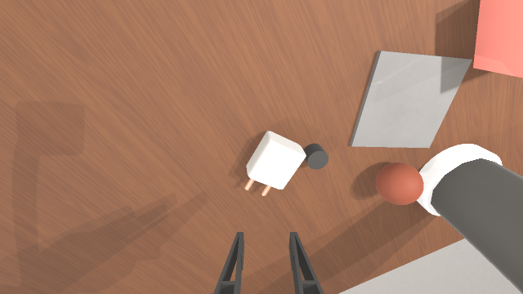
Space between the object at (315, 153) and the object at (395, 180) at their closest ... 61 mm
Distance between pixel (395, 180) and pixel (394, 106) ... 70 mm
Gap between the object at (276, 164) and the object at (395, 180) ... 87 mm
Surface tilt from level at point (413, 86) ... 0°
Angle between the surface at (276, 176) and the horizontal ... 0°
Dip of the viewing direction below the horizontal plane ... 60°
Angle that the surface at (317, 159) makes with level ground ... 0°
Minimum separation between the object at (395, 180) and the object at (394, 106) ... 16 mm
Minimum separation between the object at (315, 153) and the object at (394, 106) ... 28 mm
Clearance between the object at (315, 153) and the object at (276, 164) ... 6 mm
